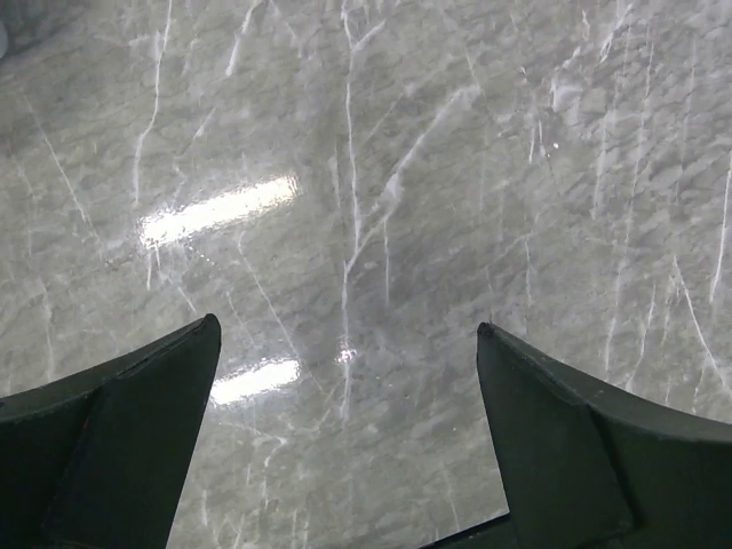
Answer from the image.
depth separation the spot at column 129, row 452 to the spot at column 498, row 167: 22.0 cm
the spot at column 523, row 442 camera depth: 10.5 cm
distance from camera to the spot at column 595, row 429: 7.2 cm
Euclidean distance the spot at column 498, row 167 to the spot at column 520, row 112: 4.1 cm
camera depth of the spot at column 36, row 404: 7.7 cm
the spot at column 520, row 112 depth value: 31.1 cm
the spot at column 106, row 379 distance to camera: 9.1 cm
